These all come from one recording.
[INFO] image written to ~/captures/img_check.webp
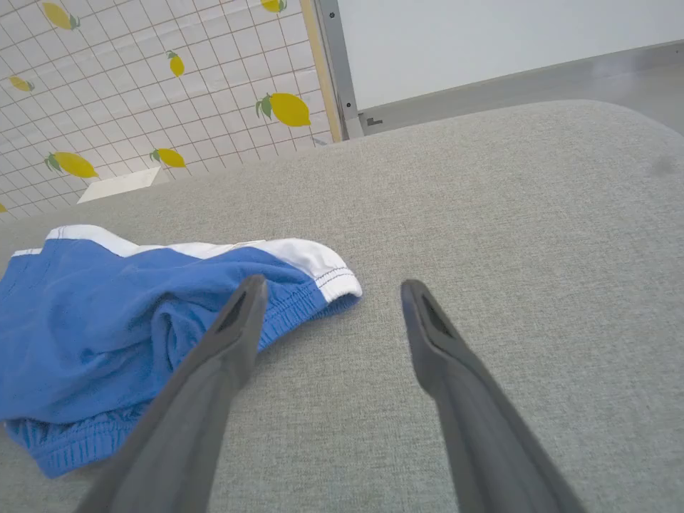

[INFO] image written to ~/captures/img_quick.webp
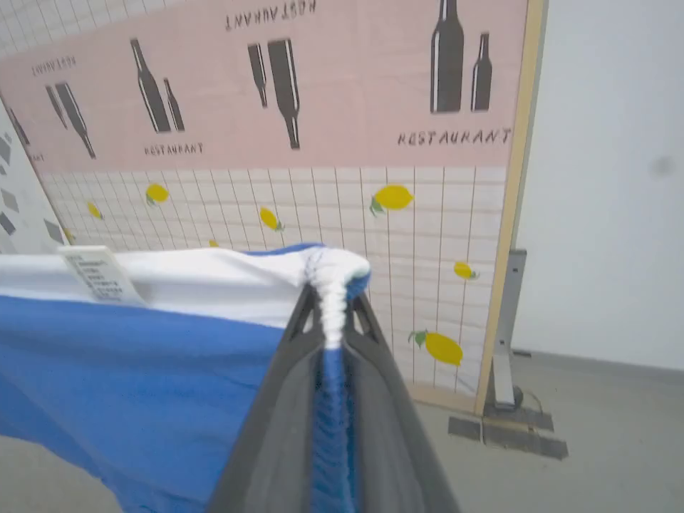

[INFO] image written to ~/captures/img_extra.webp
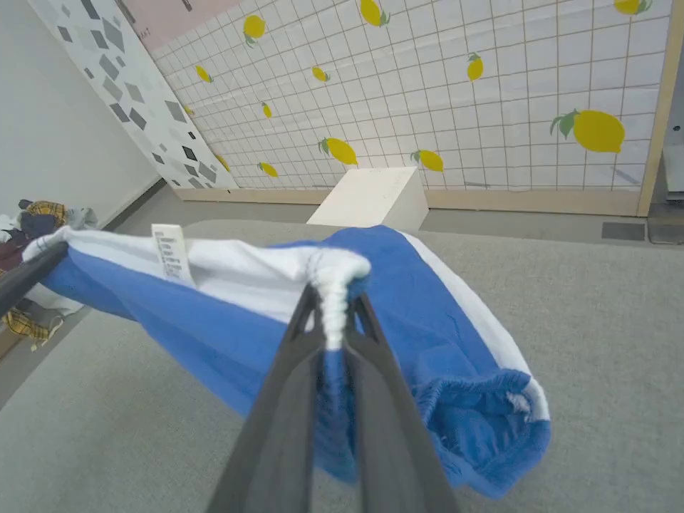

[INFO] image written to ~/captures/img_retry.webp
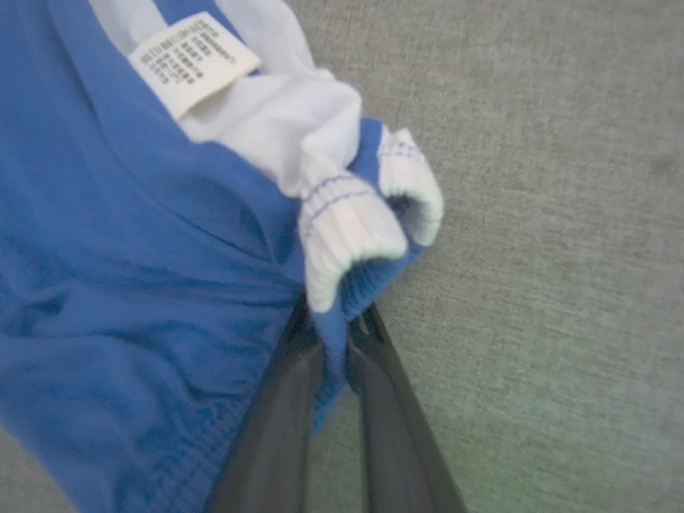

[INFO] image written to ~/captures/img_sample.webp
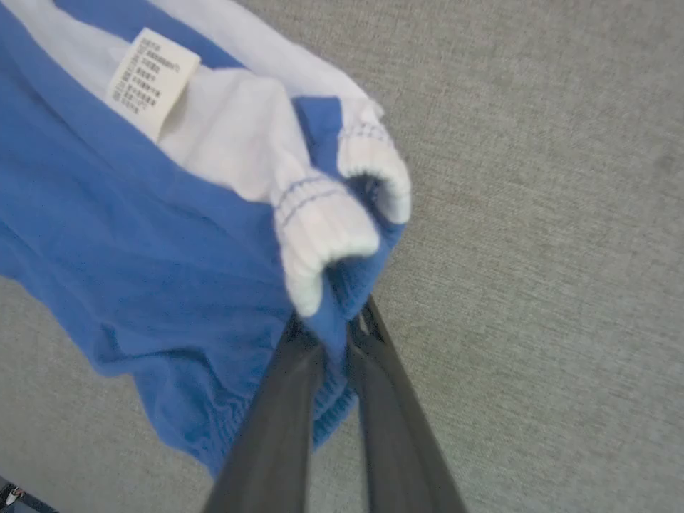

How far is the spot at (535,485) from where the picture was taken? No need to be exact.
~0.12 m
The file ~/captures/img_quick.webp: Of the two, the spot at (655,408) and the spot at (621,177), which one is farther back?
the spot at (655,408)
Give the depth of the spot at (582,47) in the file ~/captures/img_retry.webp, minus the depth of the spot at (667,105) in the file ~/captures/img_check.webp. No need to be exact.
-0.79 m
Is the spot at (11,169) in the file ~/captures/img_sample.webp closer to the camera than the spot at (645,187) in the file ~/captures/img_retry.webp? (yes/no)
no
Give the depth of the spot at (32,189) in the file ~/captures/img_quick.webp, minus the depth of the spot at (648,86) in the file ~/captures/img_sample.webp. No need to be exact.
0.89 m
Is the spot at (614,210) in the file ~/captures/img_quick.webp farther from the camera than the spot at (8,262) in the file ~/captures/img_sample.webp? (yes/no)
yes
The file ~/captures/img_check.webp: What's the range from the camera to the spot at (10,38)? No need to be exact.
~0.64 m
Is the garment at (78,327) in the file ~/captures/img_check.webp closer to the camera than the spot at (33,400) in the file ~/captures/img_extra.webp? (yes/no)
yes
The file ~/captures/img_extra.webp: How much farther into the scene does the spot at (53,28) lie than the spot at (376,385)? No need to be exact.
~1.12 m
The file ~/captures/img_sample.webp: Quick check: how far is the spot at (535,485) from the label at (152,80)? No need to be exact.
~0.18 m
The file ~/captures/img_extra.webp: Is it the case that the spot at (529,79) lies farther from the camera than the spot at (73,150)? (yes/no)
no
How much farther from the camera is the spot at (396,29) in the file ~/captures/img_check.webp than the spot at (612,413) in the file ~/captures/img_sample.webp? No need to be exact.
0.73 m
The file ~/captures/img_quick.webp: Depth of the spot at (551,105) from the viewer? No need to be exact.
~0.63 m
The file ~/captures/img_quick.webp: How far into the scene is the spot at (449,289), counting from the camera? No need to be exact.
~0.70 m
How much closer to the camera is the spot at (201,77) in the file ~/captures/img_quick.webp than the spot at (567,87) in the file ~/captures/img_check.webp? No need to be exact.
0.33 m
